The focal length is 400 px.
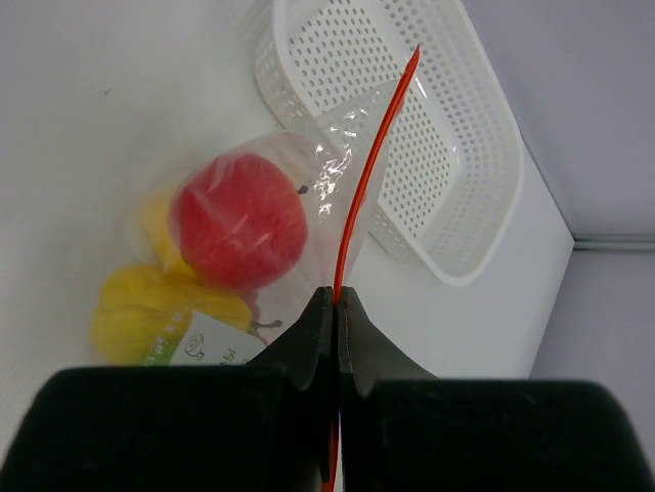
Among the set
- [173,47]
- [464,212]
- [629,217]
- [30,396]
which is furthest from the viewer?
[629,217]

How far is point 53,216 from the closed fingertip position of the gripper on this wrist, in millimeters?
237

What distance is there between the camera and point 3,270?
26.1cm

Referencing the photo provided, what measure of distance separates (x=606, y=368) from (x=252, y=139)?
70.1 cm

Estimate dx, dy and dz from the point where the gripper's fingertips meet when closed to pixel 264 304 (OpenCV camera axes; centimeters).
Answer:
(-6.6, 3.6, 23.3)

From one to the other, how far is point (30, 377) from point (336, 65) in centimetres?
38.3

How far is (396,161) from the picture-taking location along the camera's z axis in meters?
0.483

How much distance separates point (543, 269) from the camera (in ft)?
2.436

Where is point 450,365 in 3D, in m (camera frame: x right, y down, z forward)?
(0.168, 0.169, 0.568)

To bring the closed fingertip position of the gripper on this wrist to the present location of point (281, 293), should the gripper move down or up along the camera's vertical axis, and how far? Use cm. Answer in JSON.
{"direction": "down", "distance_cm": 2.6}

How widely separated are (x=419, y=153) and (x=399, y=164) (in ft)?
0.132

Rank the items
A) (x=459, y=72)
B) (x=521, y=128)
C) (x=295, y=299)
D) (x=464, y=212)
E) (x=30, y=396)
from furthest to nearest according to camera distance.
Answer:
(x=521, y=128) > (x=464, y=212) > (x=459, y=72) > (x=295, y=299) > (x=30, y=396)

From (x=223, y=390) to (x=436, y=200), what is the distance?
20.63 inches

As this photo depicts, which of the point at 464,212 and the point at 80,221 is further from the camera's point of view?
the point at 464,212

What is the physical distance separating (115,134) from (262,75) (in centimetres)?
13.0

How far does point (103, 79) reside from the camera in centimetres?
29.3

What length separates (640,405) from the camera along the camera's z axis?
24.49 inches

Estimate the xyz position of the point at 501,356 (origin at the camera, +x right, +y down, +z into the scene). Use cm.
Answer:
(27.9, 18.0, 65.5)

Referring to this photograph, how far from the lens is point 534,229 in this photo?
0.715 m

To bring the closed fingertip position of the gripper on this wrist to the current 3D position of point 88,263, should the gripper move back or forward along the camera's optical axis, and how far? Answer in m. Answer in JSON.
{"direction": "forward", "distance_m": 0.141}

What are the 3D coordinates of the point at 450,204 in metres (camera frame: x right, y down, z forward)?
(0.159, -0.057, 0.538)

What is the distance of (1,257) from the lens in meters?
0.260

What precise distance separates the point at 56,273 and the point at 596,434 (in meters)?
0.328

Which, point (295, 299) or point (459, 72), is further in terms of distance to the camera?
point (459, 72)

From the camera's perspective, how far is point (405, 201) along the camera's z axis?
493 mm

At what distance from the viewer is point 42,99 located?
0.271 metres

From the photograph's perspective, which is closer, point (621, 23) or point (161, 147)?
point (161, 147)
